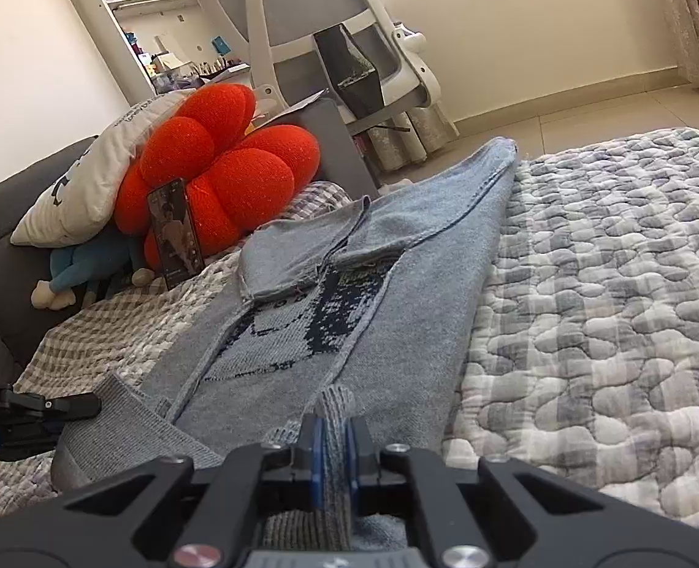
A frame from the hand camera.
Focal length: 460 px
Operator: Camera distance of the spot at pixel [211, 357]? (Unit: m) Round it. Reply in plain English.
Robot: The camera sees the spot at pixel [211, 357] at a depth of 0.33 m.
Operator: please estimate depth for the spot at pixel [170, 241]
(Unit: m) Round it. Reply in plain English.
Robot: Relative to the camera, the spot at pixel [170, 241] sits at a depth of 0.63 m.
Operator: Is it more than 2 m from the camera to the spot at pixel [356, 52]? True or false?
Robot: False
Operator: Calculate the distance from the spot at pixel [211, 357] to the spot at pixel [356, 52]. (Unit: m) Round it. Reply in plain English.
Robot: distance from the spot at pixel [211, 357] to the spot at pixel [356, 52] is roughly 0.96 m
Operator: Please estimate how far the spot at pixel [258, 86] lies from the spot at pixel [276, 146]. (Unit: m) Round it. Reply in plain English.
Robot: The distance separating the spot at pixel [258, 86] and the spot at pixel [276, 146] is roughly 0.50 m.
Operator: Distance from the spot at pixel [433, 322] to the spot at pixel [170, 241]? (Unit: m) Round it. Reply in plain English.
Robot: A straight line from the spot at pixel [170, 241] to the spot at pixel [433, 322] would be 0.51 m long.
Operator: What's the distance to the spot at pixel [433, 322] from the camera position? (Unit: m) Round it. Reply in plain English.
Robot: By my estimate, the spot at pixel [433, 322] is 0.23 m from the camera.
